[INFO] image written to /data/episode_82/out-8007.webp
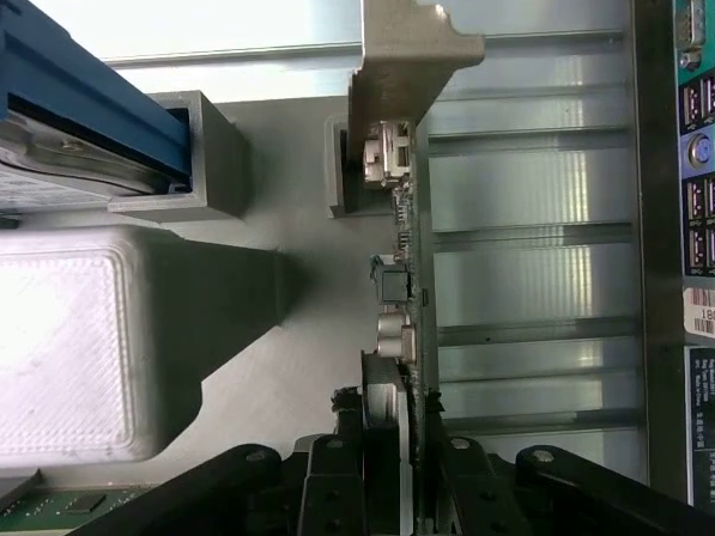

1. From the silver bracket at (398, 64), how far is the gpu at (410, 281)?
roughly 2.5in
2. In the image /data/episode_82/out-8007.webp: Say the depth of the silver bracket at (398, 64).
Somewhere near 3.1in.
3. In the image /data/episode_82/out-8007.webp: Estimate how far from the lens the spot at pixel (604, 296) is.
7.7in from the camera.
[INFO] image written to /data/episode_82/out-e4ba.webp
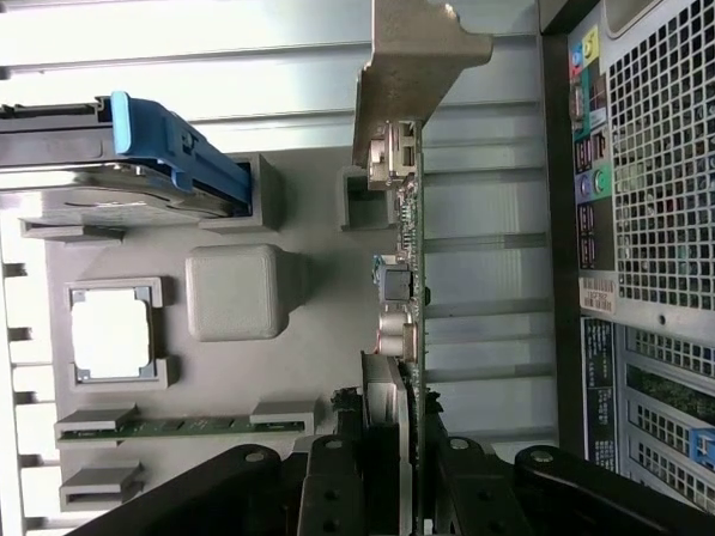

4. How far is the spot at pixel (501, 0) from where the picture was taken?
11.0in from the camera.
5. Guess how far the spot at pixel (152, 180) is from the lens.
5.9in from the camera.
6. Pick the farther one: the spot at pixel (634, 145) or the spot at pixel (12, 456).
The spot at pixel (12, 456) is more distant.
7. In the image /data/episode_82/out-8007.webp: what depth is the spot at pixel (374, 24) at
Roughly 3.0in.
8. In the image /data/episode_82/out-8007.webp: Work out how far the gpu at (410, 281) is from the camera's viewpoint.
Somewhere near 5.1in.
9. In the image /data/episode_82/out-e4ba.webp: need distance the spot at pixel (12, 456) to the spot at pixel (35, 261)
approx 4.9in
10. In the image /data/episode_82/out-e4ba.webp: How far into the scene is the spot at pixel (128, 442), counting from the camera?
The spot at pixel (128, 442) sits about 11.1in away.
